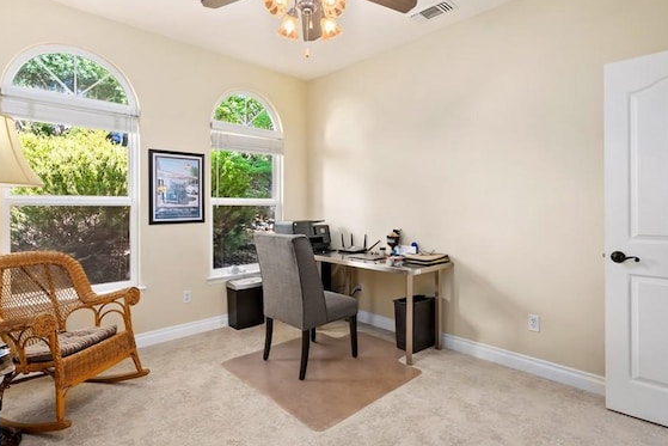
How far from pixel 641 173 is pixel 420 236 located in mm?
1644

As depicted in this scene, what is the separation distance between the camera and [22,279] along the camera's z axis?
239 centimetres

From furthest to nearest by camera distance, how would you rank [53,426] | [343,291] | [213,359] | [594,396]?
[343,291] > [213,359] > [594,396] > [53,426]

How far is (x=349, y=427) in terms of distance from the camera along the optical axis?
6.68 feet

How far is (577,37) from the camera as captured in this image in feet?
8.20

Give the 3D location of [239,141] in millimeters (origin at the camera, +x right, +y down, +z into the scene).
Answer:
(-989, -849, 3896)

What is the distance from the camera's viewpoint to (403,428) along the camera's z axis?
2.03 meters

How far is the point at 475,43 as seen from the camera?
301cm

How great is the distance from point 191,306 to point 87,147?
1.63 m

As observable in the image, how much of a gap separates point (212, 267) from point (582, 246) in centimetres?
312

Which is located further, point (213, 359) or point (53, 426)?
point (213, 359)

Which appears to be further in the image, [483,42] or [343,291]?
[343,291]

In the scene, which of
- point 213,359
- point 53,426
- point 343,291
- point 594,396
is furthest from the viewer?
point 343,291

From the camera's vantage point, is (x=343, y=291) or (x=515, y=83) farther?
(x=343, y=291)

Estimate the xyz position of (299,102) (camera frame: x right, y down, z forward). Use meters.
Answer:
(-0.41, -1.43, 4.44)

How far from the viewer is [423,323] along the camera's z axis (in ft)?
10.2

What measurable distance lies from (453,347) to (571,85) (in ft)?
7.01

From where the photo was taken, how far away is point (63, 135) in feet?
9.42

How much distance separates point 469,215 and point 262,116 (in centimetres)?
245

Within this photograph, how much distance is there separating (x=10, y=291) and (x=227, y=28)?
8.22 ft

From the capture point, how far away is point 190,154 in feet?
11.4

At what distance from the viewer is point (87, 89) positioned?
294 cm

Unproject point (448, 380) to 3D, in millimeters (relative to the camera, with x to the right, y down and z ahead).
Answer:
(786, 1084, 2594)
